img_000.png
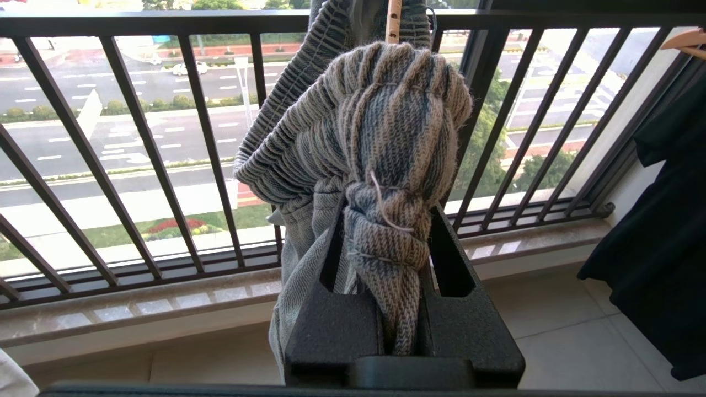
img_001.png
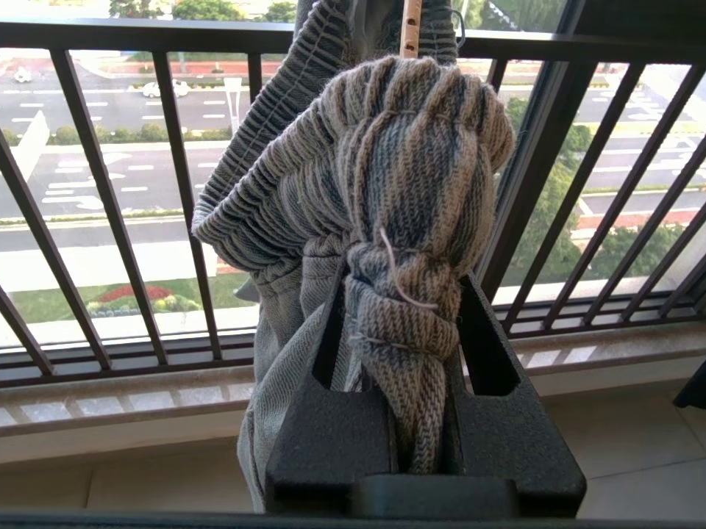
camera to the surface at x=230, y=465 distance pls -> about 4.8 feet
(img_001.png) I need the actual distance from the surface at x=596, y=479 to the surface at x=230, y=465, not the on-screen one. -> about 3.7 feet
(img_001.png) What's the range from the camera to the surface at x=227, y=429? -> about 4.7 feet
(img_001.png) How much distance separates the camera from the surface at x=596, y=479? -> about 4.8 feet
